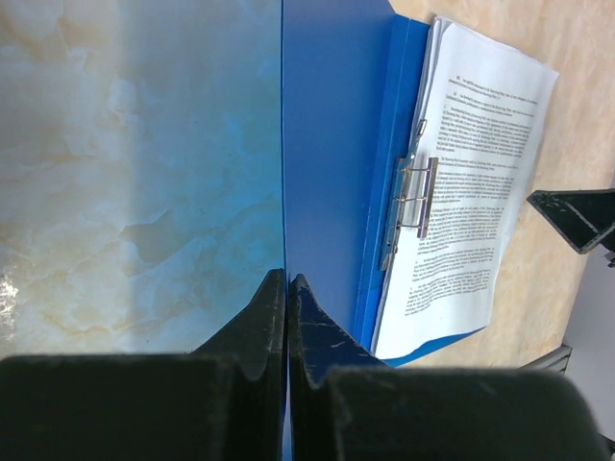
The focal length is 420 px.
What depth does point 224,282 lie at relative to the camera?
0.273 metres

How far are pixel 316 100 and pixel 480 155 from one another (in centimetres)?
22.2

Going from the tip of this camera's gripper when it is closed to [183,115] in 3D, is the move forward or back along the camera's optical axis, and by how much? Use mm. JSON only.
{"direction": "forward", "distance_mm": 77}

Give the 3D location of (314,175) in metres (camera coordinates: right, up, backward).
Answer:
(0.005, 0.039, -0.294)

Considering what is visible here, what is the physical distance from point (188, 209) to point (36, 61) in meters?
0.104

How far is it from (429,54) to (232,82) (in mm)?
176

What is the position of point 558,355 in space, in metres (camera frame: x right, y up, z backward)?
(0.471, -0.236, -0.799)

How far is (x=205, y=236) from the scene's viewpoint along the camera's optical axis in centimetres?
25.5

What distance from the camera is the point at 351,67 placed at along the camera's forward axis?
0.292 m

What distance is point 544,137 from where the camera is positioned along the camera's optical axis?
519 mm

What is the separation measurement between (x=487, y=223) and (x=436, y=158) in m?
0.146

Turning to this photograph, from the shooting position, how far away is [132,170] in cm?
21.6

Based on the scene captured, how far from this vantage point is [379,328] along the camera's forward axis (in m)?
0.383

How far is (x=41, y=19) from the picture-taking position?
0.174m

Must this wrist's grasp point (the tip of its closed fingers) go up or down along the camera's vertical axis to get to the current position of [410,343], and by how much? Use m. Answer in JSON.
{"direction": "down", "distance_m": 0.094}

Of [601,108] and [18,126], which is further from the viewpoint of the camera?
[601,108]

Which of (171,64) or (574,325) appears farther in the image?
(574,325)

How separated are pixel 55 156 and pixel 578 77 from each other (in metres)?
0.600

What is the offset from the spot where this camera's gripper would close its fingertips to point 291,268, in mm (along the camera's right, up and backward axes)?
(-4, -8, -154)

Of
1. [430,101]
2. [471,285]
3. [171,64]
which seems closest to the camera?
[171,64]

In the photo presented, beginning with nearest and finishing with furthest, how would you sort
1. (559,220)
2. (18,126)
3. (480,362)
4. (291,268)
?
(18,126) < (291,268) < (559,220) < (480,362)

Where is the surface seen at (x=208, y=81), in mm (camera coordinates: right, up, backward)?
(-56, 84, -229)

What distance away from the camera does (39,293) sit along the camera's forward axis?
0.202m

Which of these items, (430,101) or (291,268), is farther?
(430,101)

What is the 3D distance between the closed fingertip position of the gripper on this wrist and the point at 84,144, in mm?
129

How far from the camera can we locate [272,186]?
27.8cm

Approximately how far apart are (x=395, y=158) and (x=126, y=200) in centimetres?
21.4
